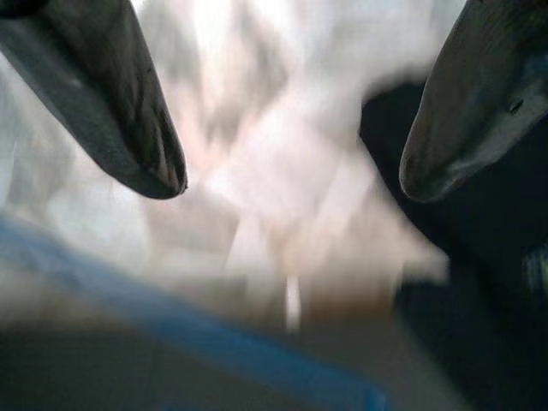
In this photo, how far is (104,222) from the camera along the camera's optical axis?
982 millimetres

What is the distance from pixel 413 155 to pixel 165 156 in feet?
0.208

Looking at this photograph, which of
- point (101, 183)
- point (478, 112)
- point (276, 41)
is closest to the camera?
point (478, 112)

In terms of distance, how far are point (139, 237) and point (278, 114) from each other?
0.559 m

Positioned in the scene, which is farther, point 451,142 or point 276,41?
point 276,41

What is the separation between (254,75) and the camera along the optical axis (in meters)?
0.746

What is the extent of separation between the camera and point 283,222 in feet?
3.310

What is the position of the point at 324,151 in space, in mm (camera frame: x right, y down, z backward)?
(129, -150, -869)

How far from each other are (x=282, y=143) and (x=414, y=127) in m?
0.770

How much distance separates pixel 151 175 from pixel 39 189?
102.3 cm

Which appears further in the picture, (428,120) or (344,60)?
(344,60)

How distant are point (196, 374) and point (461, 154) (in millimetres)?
893

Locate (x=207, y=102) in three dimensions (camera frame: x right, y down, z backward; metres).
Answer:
(-0.149, -0.243, -0.773)

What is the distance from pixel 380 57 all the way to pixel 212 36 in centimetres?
37.2

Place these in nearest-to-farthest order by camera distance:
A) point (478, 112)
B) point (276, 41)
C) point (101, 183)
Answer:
point (478, 112), point (276, 41), point (101, 183)

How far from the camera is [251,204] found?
0.958 m

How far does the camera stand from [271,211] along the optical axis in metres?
0.981

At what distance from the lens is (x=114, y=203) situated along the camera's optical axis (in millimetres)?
939

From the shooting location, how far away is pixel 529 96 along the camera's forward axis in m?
0.059

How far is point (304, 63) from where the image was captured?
74.6 centimetres

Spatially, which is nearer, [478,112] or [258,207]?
[478,112]

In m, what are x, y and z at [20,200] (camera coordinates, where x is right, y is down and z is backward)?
(-0.688, -0.026, -0.929)

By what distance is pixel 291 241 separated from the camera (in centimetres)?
106.6
